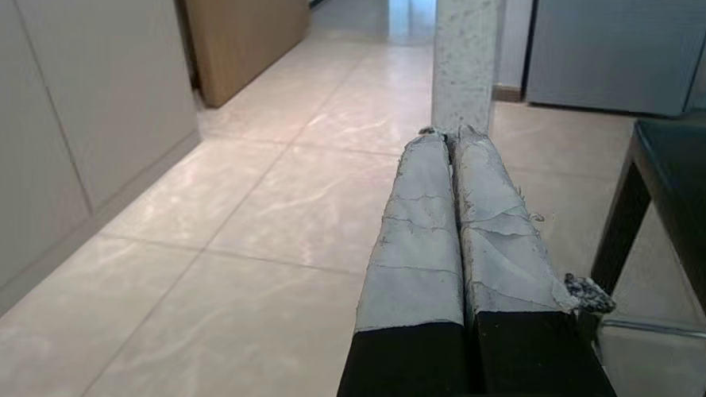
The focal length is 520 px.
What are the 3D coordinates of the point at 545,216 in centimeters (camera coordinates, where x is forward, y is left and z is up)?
(145.2, -55.8, -5.2)

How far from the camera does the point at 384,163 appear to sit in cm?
174.1

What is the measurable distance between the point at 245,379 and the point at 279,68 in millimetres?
1799

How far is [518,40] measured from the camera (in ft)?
6.597

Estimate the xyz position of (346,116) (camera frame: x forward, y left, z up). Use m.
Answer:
(2.068, 0.022, 0.330)

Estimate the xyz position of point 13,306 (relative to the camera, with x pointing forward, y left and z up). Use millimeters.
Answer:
(1255, 770, -245)

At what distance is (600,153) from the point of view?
68.86 inches

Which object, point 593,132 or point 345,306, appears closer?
point 345,306

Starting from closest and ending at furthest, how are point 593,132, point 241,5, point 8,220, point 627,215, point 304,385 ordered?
point 627,215 < point 304,385 < point 8,220 < point 593,132 < point 241,5

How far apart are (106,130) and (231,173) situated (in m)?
0.396

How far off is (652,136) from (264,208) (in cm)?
112.7

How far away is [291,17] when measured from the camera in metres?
2.736

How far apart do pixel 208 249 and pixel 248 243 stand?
4.00 inches

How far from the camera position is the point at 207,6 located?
6.479ft

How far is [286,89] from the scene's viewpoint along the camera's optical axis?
233.0cm

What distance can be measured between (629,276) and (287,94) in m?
1.565

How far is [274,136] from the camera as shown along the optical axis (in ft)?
6.380

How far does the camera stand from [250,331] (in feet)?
3.810

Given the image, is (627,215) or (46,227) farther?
(46,227)

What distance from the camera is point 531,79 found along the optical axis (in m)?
2.022

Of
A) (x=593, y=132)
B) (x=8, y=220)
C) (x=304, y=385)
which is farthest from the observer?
(x=593, y=132)

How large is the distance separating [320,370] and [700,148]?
0.794 m
